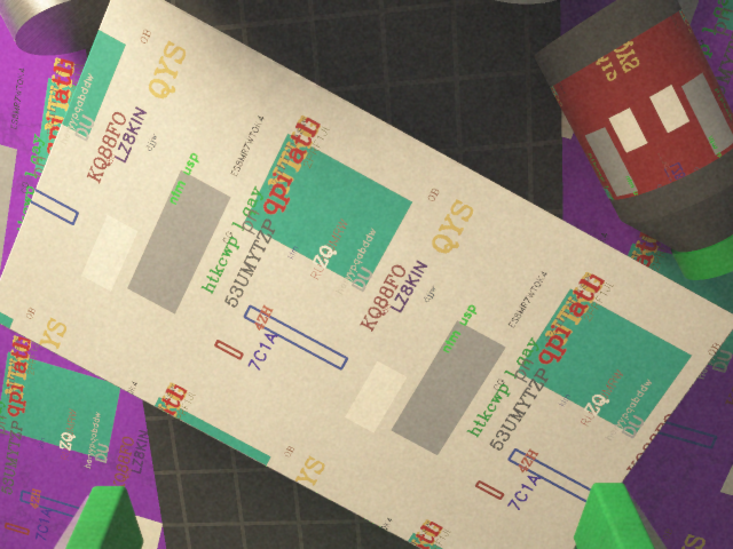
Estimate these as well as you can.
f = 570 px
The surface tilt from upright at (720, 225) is 58°.
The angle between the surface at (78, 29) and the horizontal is 90°.
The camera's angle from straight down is 12°.
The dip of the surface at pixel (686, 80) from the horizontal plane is 19°.
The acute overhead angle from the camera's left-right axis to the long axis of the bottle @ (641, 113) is 59°.
